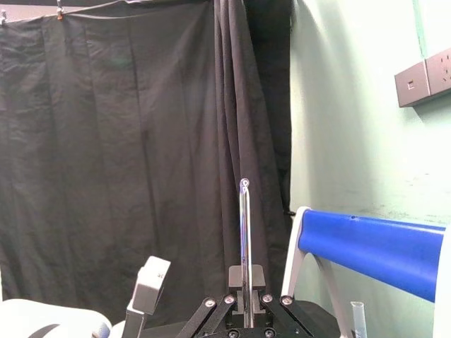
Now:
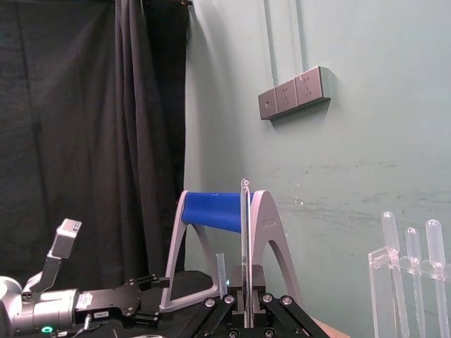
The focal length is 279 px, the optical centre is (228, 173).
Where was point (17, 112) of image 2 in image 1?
[129, 121]
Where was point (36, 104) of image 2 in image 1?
[144, 112]
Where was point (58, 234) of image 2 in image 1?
[137, 282]
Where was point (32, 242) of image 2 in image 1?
[142, 246]
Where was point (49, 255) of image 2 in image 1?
[129, 308]
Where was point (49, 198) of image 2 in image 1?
[156, 204]
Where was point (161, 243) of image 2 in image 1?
[267, 262]
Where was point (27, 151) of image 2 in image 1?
[137, 159]
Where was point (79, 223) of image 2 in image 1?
[167, 264]
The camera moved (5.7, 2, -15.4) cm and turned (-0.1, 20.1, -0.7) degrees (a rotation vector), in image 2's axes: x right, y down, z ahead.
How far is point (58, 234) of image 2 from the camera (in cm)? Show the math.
In image 1: (137, 282)
Lens distortion: small
Corrected for the turn = (137, 282) rotated by (0.1, -20.1, 0.7) degrees = (7, 302)
Disparity in y = 302 − 234 = 68 px
Pixels from centre = 302 − 173 = 129 px
Depth = (focal length × move down − pixels from centre × move ahead) / disparity = (279 × 2 − 129 × (-15.4)) / 68 = (558 − (-1986.6)) / 68 = 2544.6 / 68 = 37.4 cm
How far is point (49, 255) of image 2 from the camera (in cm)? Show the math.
In image 1: (129, 308)
Lens distortion: small
Corrected for the turn = (129, 308) rotated by (0.1, -20.1, 0.7) degrees = (-5, 336)
Disparity in y = 336 − 255 = 81 px
Pixels from centre = 336 − 173 = 163 px
Depth = (focal length × move down − pixels from centre × move ahead) / disparity = (279 × 2 − 163 × (-15.4)) / 81 = (558 − (-2510.2)) / 81 = 3068.2 / 81 = 37.9 cm
